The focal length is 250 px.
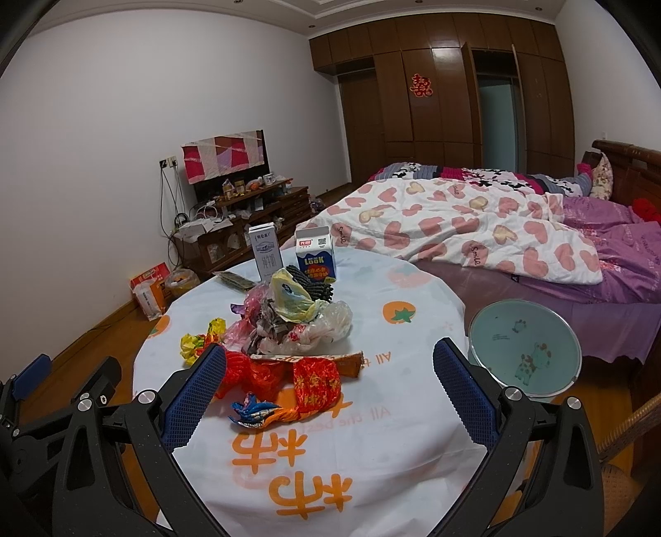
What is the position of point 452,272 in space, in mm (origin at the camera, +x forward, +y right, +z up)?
(834, 448, -3)

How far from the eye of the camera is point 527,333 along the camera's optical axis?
1.251 ft

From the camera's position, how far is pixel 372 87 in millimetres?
3244

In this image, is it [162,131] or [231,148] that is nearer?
[162,131]

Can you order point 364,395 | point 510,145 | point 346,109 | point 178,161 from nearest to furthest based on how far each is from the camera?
point 364,395, point 178,161, point 510,145, point 346,109

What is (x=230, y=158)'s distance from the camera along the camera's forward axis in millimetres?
2112

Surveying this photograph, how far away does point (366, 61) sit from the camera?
2.75m

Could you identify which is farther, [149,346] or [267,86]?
[267,86]

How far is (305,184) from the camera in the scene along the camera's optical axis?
3.38 metres

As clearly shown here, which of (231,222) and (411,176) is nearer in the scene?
(411,176)

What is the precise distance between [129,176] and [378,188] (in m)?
1.90

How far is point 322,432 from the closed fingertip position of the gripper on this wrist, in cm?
17.9

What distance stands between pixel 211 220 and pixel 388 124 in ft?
8.69

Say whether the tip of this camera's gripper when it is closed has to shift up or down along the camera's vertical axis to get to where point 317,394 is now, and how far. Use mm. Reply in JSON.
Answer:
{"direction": "down", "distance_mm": 105}

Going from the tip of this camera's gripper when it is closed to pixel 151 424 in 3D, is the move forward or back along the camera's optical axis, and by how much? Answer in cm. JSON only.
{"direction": "back", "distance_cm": 7.8}

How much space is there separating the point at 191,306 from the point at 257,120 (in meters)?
2.69

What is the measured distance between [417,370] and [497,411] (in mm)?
261

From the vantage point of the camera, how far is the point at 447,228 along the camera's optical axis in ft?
2.84

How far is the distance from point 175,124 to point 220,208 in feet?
3.09

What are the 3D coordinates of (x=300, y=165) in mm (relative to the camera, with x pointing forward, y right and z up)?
(3225, -355, 1418)

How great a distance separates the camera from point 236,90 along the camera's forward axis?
6.942 feet

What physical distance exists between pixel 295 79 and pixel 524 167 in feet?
10.41

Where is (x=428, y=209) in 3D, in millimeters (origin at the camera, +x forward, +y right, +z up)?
(1066, 456, 278)

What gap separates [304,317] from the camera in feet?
1.18

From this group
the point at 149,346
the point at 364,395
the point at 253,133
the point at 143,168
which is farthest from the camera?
the point at 253,133

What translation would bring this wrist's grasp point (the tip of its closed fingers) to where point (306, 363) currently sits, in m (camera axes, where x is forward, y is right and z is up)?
(0.158, -0.025, -0.072)

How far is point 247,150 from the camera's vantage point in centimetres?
225.4
